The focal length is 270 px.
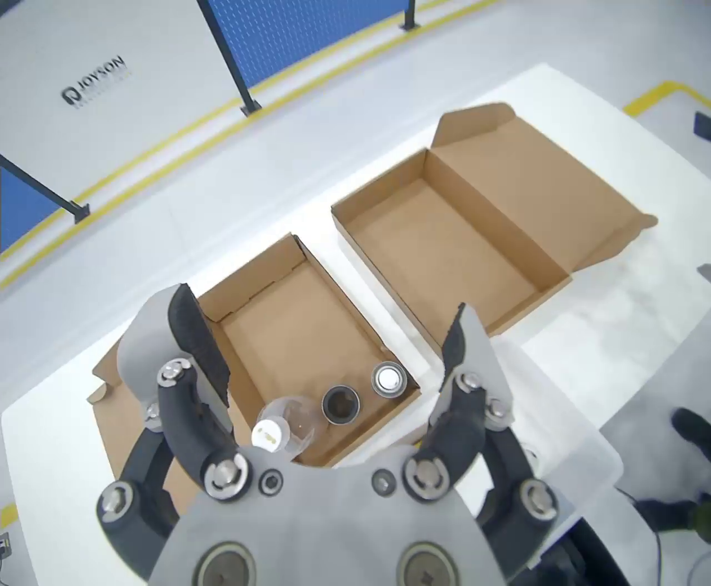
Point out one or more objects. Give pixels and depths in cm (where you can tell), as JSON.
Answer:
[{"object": "small metal can", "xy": [388, 379], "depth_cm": 31.9}, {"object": "white cap", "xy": [270, 434], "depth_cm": 24.2}, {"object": "clear plastic bin", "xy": [556, 422]}, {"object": "black cup", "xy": [341, 403], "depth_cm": 36.1}]

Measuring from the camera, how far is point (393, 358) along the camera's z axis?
1.249ft

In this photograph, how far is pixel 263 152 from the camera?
178.4cm

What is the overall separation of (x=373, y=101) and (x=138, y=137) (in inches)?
64.93

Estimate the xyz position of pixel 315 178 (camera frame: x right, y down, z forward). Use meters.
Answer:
(-0.135, -0.735, 1.645)

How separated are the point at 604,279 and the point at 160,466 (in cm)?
60.8

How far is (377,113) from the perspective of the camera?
69.40 inches

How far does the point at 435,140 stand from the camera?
0.461 meters

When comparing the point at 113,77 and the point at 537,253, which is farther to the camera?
the point at 113,77

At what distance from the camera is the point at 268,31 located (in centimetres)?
164.0

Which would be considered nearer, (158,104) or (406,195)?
(406,195)

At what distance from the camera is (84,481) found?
42.1cm

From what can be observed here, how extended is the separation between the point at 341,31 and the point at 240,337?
2.511m

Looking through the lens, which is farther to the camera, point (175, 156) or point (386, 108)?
point (175, 156)

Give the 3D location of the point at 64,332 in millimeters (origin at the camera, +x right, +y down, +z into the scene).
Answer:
(-1651, 217, 1507)

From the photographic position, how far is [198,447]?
6.8 centimetres

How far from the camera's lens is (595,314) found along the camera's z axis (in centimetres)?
40.1

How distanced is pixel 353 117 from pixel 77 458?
2106 mm
